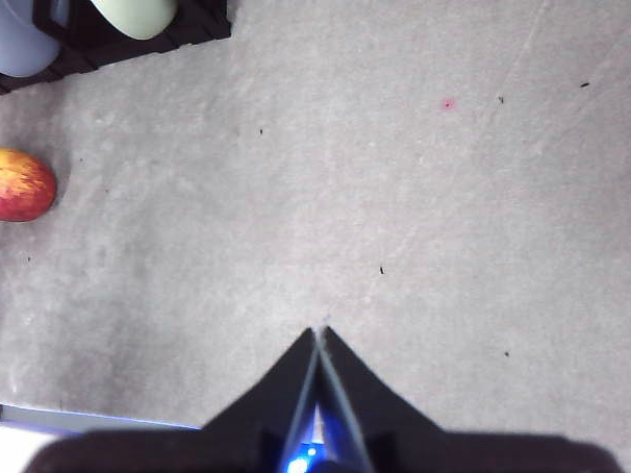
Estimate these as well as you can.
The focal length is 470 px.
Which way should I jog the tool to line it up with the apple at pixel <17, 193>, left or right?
left
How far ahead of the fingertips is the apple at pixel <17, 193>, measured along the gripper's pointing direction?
33.3 cm
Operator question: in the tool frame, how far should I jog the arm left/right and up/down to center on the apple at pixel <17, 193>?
left by 29.4 cm; down by 4.3 cm
